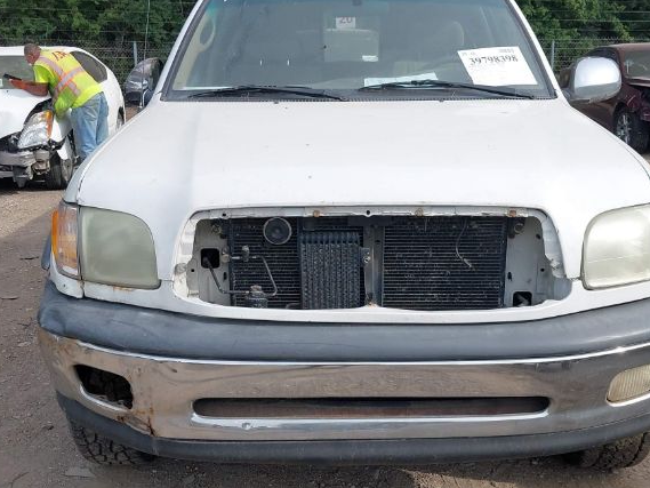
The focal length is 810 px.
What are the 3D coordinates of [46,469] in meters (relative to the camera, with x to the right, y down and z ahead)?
(-1.11, 0.90, 3.22)

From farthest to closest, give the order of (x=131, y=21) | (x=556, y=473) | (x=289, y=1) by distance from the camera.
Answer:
(x=131, y=21), (x=289, y=1), (x=556, y=473)

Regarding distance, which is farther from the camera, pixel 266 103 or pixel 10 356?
pixel 10 356

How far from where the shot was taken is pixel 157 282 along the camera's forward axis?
8.03ft

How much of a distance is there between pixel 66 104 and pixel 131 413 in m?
6.88

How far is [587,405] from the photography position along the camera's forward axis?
237 cm

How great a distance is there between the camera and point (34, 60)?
28.6ft

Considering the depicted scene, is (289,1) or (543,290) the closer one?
(543,290)

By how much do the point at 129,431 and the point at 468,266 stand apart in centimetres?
117

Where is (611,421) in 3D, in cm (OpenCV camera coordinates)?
(87, 54, 243)

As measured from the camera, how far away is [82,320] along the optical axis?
2.45 meters

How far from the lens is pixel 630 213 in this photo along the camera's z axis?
2503mm

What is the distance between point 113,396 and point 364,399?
0.80 metres

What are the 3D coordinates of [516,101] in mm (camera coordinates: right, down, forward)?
(803, -597, 3363)

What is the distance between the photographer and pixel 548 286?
2493mm

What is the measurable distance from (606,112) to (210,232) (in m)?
9.88

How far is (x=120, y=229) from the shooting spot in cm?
251

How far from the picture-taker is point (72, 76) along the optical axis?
8.56 m

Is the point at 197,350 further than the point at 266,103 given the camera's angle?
No

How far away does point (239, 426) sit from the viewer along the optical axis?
237 centimetres

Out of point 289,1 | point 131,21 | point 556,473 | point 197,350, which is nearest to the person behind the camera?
point 197,350

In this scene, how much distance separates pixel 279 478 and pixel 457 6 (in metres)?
2.33

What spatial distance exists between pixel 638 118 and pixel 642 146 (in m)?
0.39
